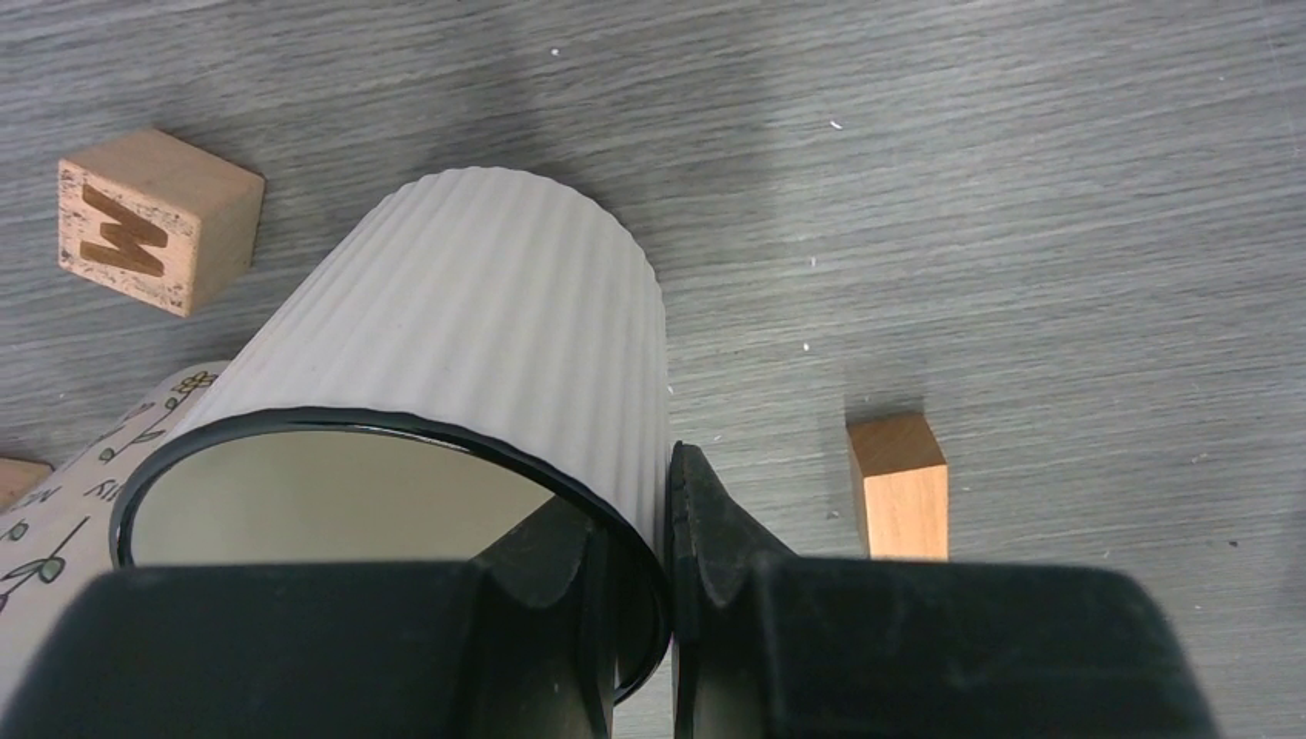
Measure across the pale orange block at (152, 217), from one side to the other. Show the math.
Real span ≈ 4.0 cm
Edges: (123, 291), (183, 143)
Apparent span = √((183 - 123)² + (291 - 143)²) = 160 px
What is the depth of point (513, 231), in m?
0.128
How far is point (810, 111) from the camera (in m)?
0.159
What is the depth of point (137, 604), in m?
0.032
